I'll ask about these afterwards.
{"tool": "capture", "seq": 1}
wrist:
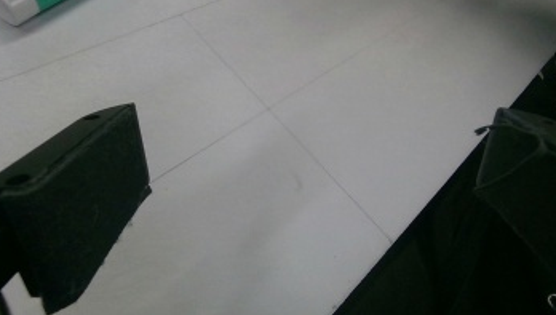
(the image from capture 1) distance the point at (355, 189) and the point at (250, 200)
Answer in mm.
~64 mm.
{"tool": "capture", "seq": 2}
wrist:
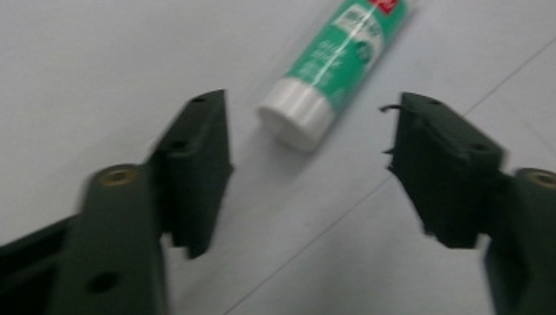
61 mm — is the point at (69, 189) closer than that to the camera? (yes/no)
No.
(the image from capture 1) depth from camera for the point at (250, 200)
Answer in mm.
~187 mm.
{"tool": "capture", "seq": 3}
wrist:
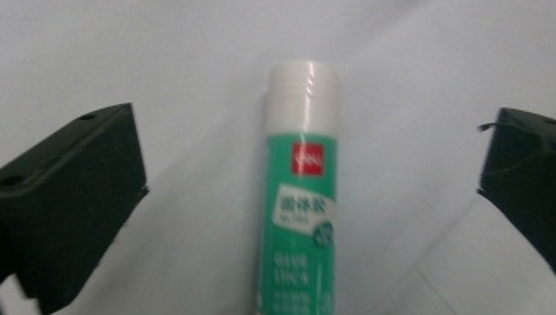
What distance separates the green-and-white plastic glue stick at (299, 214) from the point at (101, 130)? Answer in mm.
~57 mm.
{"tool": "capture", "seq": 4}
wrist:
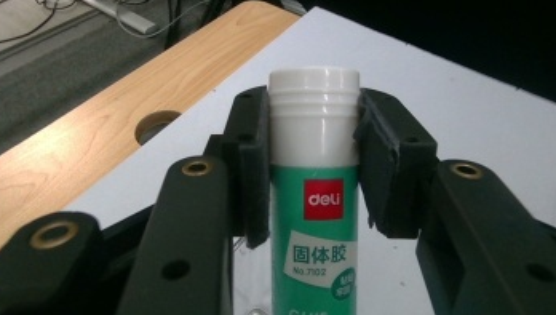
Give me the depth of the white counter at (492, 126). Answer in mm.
~319 mm.
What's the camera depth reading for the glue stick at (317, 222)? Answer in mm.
~95 mm.
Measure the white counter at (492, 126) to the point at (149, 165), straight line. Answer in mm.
~308 mm.
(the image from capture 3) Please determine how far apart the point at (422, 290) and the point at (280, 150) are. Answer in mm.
~80 mm.
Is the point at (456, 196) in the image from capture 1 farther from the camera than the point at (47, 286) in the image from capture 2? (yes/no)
Yes.
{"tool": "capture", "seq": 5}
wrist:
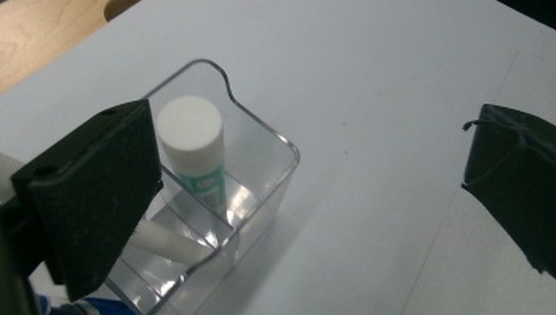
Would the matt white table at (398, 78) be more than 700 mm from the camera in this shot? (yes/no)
No.
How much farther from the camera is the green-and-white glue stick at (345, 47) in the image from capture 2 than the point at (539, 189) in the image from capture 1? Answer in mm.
59 mm.
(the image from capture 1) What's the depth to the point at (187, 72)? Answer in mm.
~216 mm.
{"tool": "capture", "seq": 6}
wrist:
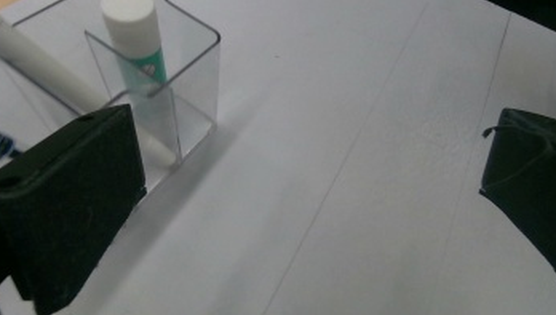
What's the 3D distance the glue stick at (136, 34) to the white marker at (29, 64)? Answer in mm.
~49 mm.
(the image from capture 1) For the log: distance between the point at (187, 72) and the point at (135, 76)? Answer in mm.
~30 mm.
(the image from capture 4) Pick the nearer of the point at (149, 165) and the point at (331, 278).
The point at (331, 278).
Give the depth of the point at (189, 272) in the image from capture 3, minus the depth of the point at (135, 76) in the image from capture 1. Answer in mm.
-83 mm.
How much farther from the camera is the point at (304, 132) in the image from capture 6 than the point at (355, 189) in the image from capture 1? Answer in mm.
69 mm.
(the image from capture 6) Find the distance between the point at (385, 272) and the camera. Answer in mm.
~229 mm.
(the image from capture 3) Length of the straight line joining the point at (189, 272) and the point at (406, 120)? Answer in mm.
~103 mm.
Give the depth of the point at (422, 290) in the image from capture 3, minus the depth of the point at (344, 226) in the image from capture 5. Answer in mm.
-97 mm.
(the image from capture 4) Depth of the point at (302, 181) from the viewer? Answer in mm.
~96 mm.
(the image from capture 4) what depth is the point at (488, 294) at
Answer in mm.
~53 mm.
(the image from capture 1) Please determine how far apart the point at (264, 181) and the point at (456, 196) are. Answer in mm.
~125 mm.
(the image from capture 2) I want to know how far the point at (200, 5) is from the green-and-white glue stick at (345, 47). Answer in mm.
~73 mm.
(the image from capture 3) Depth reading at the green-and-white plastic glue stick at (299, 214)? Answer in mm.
~103 mm.
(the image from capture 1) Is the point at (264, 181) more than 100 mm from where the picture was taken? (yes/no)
Yes.
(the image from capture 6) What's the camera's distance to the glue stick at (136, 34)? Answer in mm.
~176 mm.
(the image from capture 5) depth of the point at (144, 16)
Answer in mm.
~292 mm.
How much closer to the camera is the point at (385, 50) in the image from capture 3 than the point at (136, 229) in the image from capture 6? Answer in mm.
73 mm.
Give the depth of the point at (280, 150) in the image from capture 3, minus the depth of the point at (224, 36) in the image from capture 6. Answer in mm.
-202 mm.
